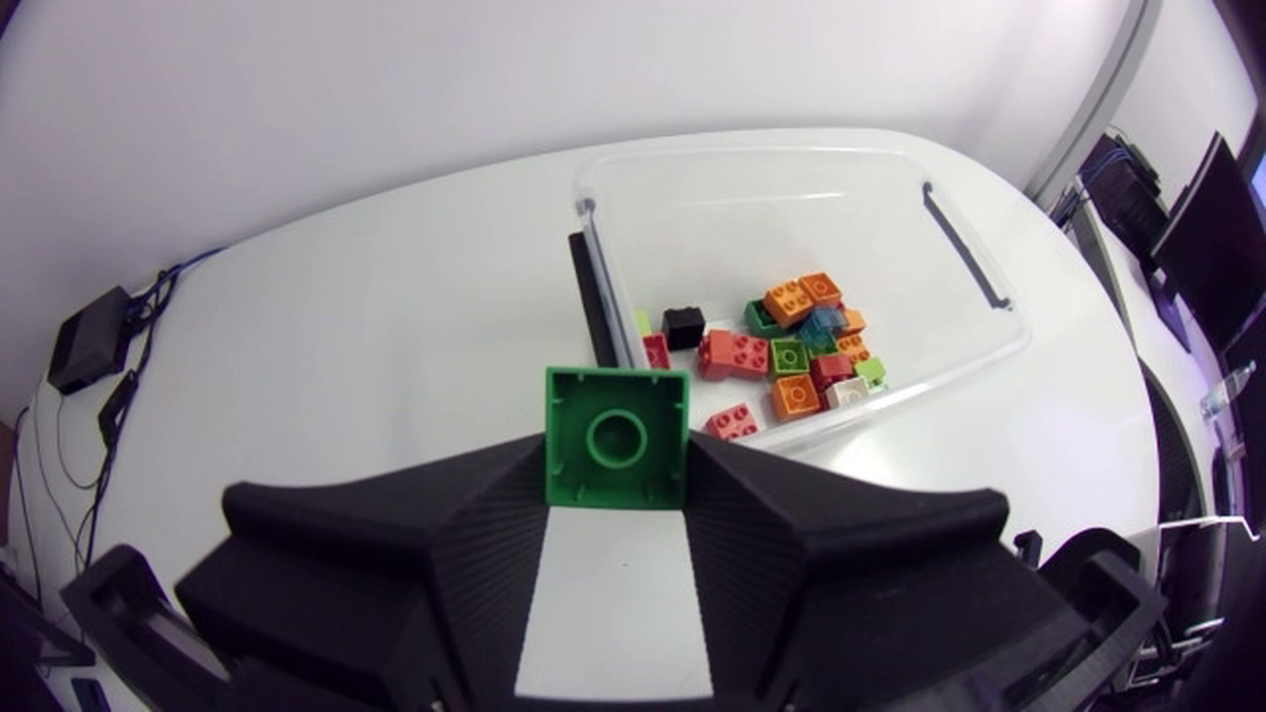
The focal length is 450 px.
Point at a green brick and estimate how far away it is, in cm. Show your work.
Position in the image: (618, 408)
Opposite edges: (615, 506), (617, 370)
Size in pixels = sqrt((617 - 615)^2 + (506 - 370)^2) = 136 px
Physical size: about 3.1 cm
Distance = focal length * physical size / size in pixels = 450 * 3.1 / 136 = 10.3 cm
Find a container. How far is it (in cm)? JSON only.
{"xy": [715, 220], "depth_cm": 30.8}
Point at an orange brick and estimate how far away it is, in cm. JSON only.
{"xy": [794, 394], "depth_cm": 34.9}
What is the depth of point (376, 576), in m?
0.04
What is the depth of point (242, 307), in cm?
39.1
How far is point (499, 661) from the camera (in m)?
0.06
